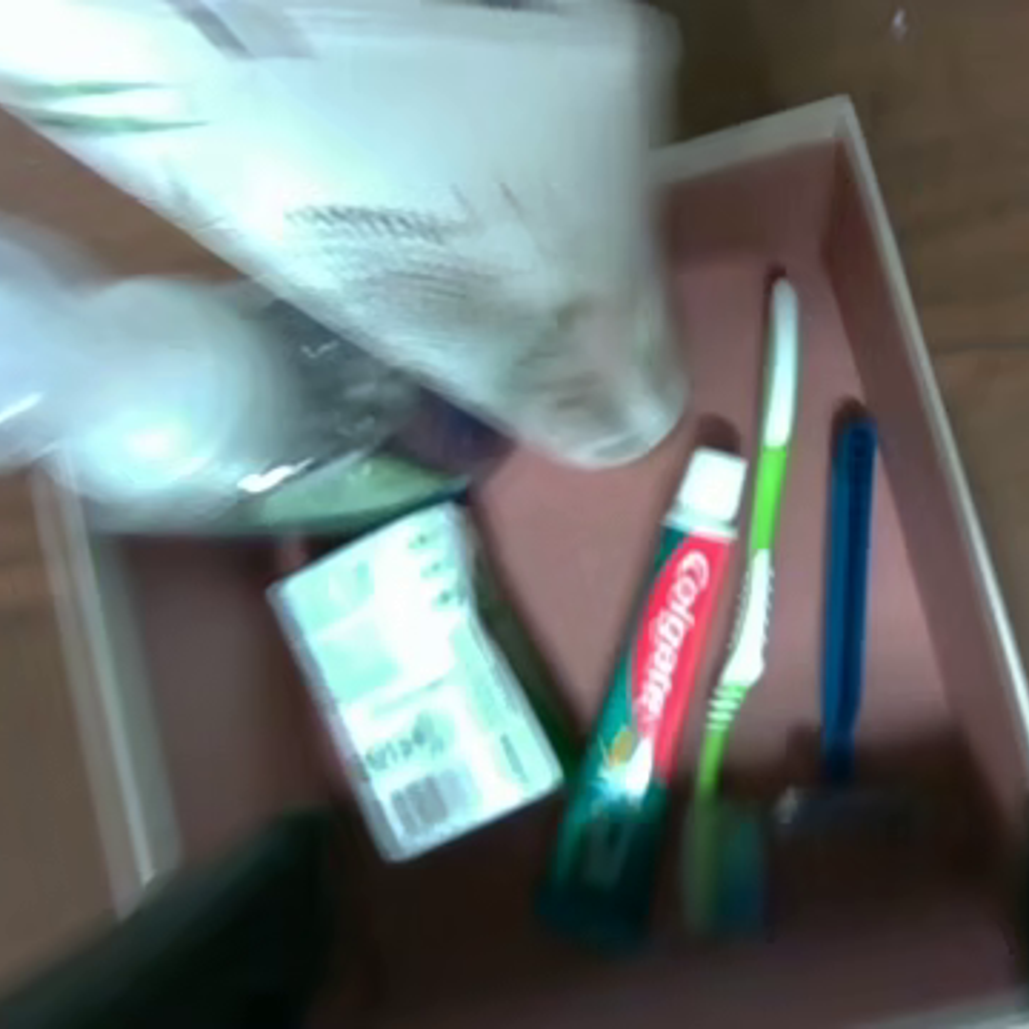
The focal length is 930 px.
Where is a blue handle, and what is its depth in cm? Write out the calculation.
Position in the image: (856, 447)
Edge pixels: (835, 782), (856, 419)
Size in pixels = sqrt((856 - 835)**2 + (782 - 419)**2) = 364 px
Actual size ~ 10.6 cm
Distance from the camera = focal length * actual size / size in pixels = 930 * 10.6 / 364 = 27.1 cm
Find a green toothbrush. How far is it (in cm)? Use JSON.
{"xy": [721, 841], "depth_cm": 26.7}
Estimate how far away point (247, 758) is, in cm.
24.8
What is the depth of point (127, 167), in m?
0.109
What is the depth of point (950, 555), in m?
0.209
